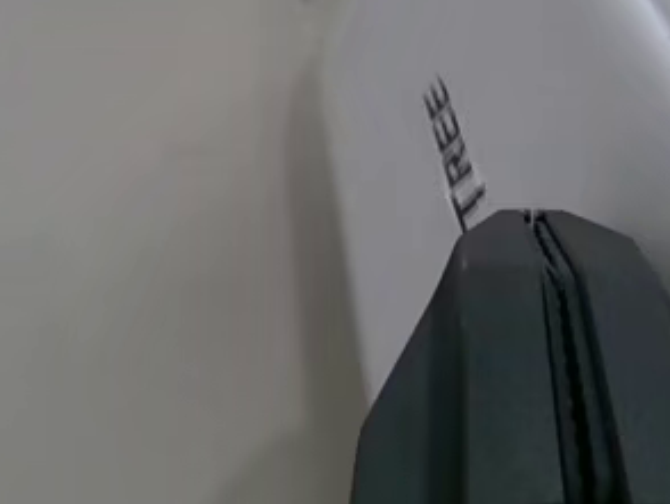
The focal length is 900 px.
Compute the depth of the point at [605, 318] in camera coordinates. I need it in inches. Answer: 2.7 in
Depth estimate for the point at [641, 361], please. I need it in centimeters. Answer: 6.7 cm
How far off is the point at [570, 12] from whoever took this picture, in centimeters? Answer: 11.3 cm
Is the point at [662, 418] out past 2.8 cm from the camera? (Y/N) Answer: Y
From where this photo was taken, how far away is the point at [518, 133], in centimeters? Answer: 11.9 cm
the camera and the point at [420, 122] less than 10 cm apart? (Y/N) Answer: N
